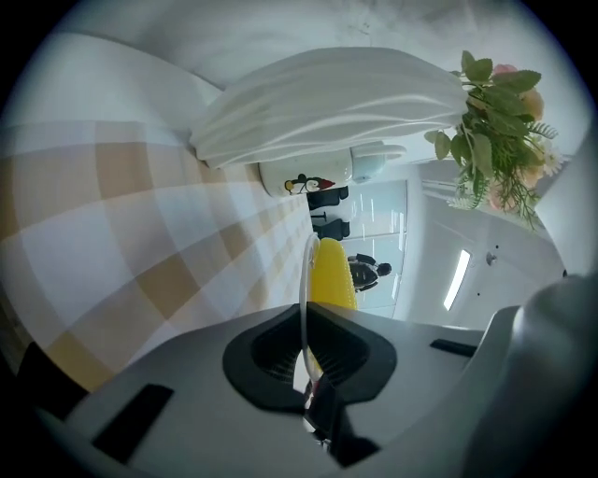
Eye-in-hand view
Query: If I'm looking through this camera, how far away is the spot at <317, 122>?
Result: approximately 0.066m
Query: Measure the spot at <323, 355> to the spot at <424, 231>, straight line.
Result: approximately 3.161m
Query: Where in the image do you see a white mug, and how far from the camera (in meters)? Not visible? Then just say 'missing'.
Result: <323, 175>, 0.177m
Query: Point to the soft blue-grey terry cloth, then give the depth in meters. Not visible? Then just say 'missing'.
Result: missing
